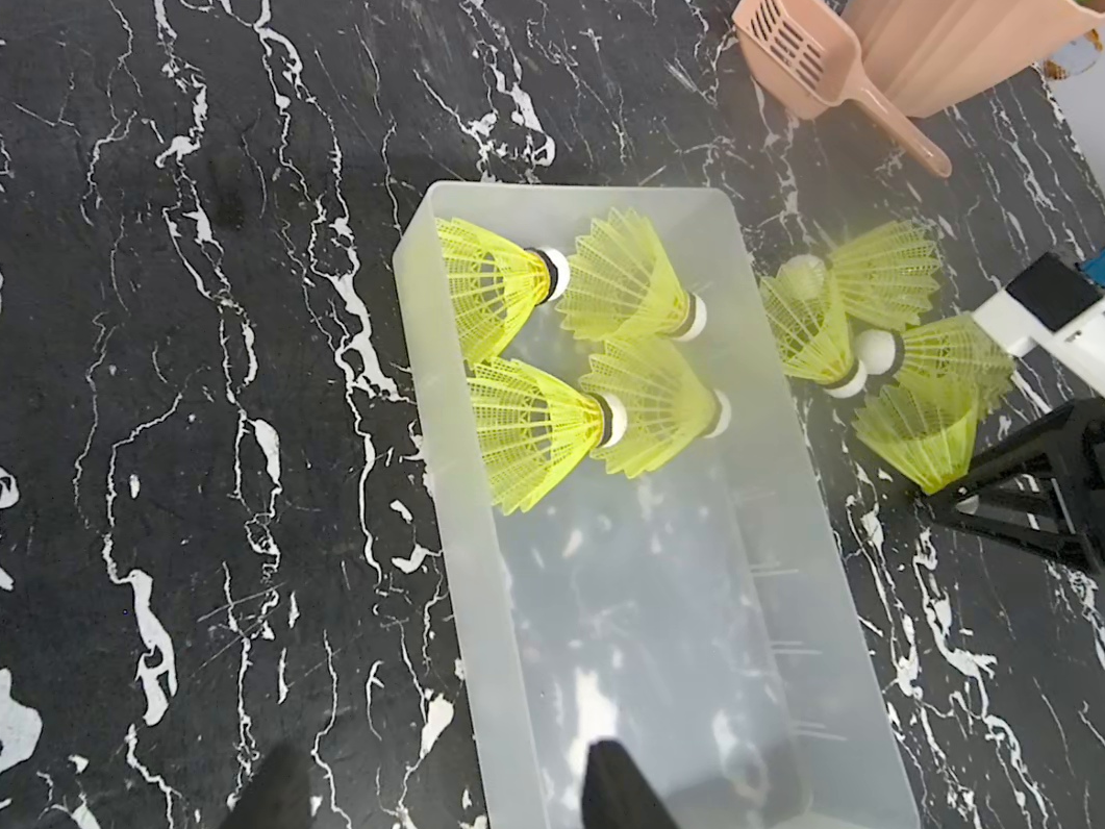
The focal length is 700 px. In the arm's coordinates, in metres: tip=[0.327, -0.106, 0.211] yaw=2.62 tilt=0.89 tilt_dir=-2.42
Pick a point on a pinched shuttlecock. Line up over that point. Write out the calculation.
Pinched shuttlecock: at (623, 301)
Going straight down, the gripper lands at: (265, 706)
Gap right in the picture ≈ 0.148 m
Gap up in the picture ≈ 0.167 m
Picture right, in the arm's axes = (cos(yaw), sin(yaw)) = (cos(2.62), sin(2.62)) = (-0.867, 0.498)
Picture up, in the arm's axes = (-sin(yaw), cos(yaw)) = (-0.498, -0.867)
Move = gap right × picture right + gap up × picture up = 0.148 × (-0.867, 0.498) + 0.167 × (-0.498, -0.867) = (-0.211, -0.071) m
Target = tip + move = (0.327, -0.106) + (-0.211, -0.071) = (0.116, -0.177) m
Distance to move = √((-0.211)² + (-0.071)²) = 0.223 m
Already lined up (within 0.02 m)? 0.223 ≥ 0.02, so no
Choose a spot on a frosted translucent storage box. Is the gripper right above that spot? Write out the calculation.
Frosted translucent storage box: at (651, 604)
Going straight down, the gripper lands at: (265, 706)
Gap right in the picture ≈ 0.180 m
Gap up in the picture ≈ 0.039 m
Picture right, in the arm's axes = (cos(yaw), sin(yaw)) = (cos(2.62), sin(2.62)) = (-0.867, 0.498)
Picture up, in the arm's axes = (-sin(yaw), cos(yaw)) = (-0.498, -0.867)
Move = gap right × picture right + gap up × picture up = 0.180 × (-0.867, 0.498) + 0.039 × (-0.498, -0.867) = (-0.175, 0.056) m
Target = tip + move = (0.327, -0.106) + (-0.175, 0.056) = (0.152, -0.050) m
Distance to move = √((-0.175)² + 0.056²) = 0.184 m
Lined up (within 0.02 m)? 0.184 ≥ 0.02, so no
